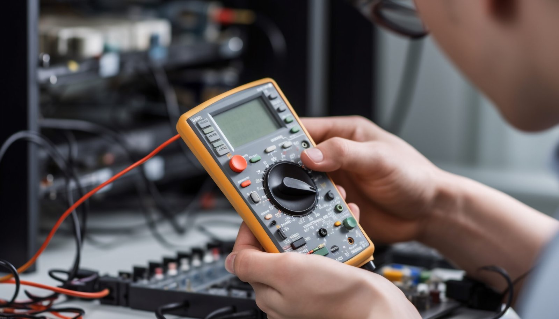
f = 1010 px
Q: Quick one: is the rotary selector dial at x=290, y=188 under 0.98 in wide? True or false?
A: false
Q: How far is the rotary selector dial at x=290, y=188 from me, looking through this camera (inches)?
A: approximately 34.7 in
